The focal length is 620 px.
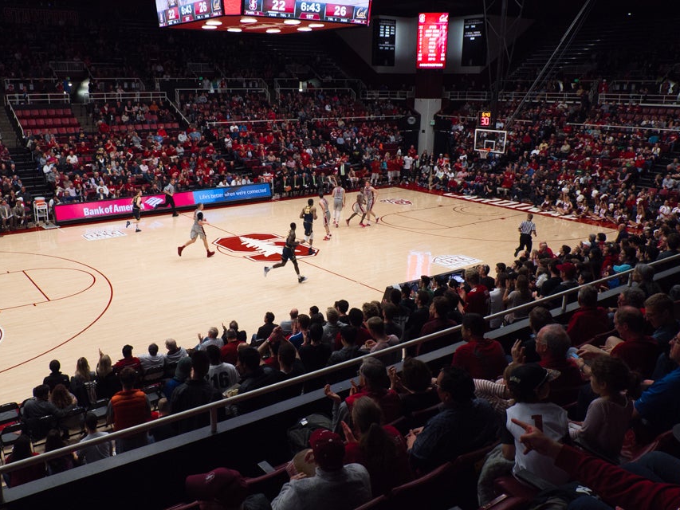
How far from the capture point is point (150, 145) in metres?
27.0

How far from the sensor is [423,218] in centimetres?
2357

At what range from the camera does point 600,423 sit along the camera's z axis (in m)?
3.48

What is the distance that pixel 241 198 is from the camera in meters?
26.9

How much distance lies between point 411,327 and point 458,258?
10451 millimetres

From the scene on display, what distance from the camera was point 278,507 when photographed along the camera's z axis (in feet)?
10.4

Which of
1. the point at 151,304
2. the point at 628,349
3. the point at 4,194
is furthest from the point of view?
the point at 4,194

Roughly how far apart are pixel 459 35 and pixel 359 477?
39278mm

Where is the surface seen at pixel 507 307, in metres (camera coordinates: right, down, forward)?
(2.19, 0.69, 8.59)

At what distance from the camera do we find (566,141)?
30226 millimetres

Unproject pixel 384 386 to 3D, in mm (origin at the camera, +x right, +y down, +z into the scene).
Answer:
(288, 885, 4261)

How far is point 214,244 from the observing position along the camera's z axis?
745 inches

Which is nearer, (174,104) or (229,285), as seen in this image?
(229,285)

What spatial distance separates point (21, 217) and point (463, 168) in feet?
66.7

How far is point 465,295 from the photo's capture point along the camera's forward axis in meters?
9.56

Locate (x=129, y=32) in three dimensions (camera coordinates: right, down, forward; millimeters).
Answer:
(-11853, -12538, 33790)

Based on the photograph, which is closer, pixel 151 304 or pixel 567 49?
pixel 151 304

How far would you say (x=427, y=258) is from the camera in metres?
17.5

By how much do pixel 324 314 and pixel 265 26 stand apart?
15313 millimetres

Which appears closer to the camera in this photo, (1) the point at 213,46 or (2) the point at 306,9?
(2) the point at 306,9

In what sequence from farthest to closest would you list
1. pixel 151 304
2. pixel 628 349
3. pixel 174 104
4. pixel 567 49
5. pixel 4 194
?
pixel 567 49
pixel 174 104
pixel 4 194
pixel 151 304
pixel 628 349

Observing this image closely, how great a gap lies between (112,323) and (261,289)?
365 centimetres

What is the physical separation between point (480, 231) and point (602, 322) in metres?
15.2
